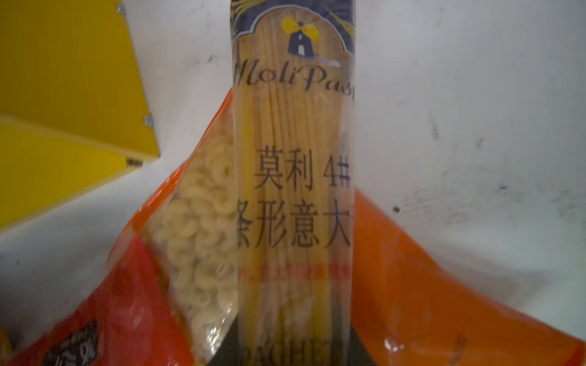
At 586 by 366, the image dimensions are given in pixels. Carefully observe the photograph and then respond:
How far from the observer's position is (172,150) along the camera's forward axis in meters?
0.20

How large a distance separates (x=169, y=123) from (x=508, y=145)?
0.28 m

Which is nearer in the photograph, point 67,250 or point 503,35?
point 503,35

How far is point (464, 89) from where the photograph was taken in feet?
0.53

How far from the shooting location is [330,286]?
0.07 m

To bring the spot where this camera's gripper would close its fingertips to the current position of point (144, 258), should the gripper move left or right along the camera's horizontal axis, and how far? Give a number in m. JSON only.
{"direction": "left", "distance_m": 0.105}

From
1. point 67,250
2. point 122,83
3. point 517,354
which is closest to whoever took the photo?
point 517,354

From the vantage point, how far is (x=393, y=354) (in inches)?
4.14

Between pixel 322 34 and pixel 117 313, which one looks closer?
pixel 322 34

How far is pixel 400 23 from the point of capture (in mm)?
176

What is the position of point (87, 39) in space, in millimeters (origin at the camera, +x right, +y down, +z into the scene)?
(-157, -101, 158)

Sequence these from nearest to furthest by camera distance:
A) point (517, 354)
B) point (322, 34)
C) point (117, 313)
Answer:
1. point (322, 34)
2. point (517, 354)
3. point (117, 313)

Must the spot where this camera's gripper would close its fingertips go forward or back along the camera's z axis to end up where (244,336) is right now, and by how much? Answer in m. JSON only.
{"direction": "back", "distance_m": 0.033}

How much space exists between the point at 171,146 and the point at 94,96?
6.2 cm

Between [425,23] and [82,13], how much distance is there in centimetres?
27.8

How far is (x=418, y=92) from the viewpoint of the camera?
0.17 m

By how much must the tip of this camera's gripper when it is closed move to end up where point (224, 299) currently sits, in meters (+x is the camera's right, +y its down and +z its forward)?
(-0.045, 0.022, 0.040)

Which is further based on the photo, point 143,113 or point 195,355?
point 143,113

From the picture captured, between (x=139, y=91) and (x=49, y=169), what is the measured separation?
0.12 metres

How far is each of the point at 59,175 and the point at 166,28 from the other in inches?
6.85

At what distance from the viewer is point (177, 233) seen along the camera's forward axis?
14.7 cm

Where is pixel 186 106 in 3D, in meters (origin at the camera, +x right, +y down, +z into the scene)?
(-0.102, -0.067, 0.199)

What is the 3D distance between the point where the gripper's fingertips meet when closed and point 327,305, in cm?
3.6

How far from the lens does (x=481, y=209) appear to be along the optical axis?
5.94 inches

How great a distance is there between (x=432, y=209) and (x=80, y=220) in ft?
1.06

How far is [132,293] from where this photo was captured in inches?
5.69

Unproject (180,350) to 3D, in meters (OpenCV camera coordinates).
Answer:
(-0.072, 0.102, 0.133)
